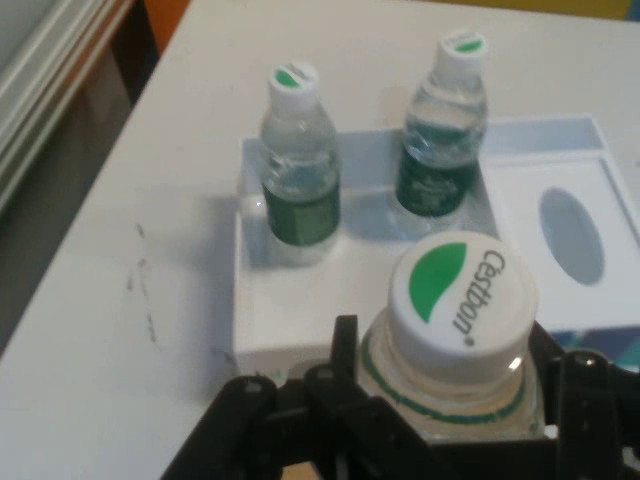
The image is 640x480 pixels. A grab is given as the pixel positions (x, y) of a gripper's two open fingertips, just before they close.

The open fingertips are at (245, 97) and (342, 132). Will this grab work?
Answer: Yes

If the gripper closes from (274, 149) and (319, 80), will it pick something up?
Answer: Yes

